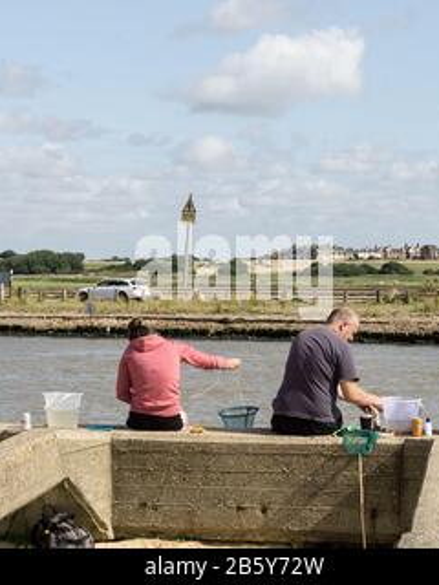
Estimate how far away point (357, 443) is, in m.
8.641
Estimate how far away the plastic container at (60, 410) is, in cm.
962.5
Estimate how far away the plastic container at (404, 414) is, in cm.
936.7
